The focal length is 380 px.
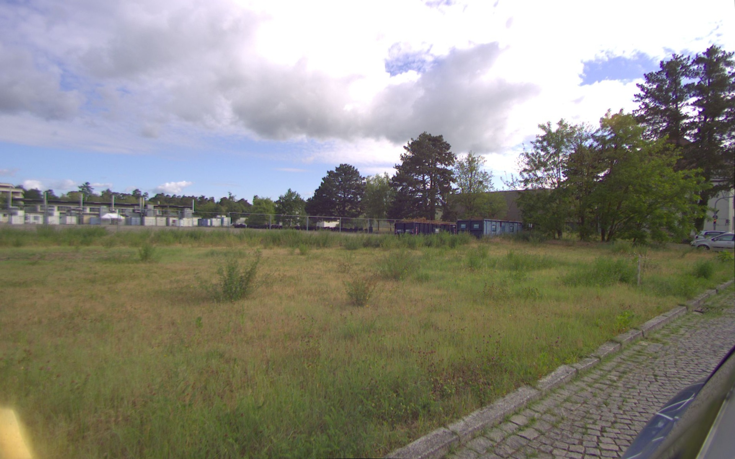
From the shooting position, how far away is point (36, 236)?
19.0 m

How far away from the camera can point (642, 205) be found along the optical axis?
83.9 ft

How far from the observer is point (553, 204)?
31.9m

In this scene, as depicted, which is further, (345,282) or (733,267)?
(733,267)

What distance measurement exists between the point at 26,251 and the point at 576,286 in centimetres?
1907

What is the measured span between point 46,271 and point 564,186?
98.8ft

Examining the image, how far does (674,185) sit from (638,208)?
2515mm

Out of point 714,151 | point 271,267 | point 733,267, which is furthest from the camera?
point 714,151

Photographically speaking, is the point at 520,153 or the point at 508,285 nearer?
the point at 508,285

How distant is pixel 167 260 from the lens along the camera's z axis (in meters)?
13.0

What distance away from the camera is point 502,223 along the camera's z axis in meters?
30.8

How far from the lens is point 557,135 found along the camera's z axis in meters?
30.8

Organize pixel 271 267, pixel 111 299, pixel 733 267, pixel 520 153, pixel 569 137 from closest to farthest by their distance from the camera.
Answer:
pixel 111 299 < pixel 271 267 < pixel 733 267 < pixel 569 137 < pixel 520 153

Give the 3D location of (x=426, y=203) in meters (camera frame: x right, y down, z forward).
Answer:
(10.93, -3.55, 64.88)

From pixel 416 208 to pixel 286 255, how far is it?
5562 cm

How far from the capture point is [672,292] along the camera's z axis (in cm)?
842

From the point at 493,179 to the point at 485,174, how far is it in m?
1.44

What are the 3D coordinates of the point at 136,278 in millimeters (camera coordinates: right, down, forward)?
(-5595, 1275, 9398)

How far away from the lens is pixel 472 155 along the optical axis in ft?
228

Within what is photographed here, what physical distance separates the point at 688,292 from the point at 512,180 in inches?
995

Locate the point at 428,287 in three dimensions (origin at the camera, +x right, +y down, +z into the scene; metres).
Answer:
(1.52, 1.38, 8.78)

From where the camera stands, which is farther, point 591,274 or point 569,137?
point 569,137

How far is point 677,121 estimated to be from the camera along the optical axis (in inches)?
1536
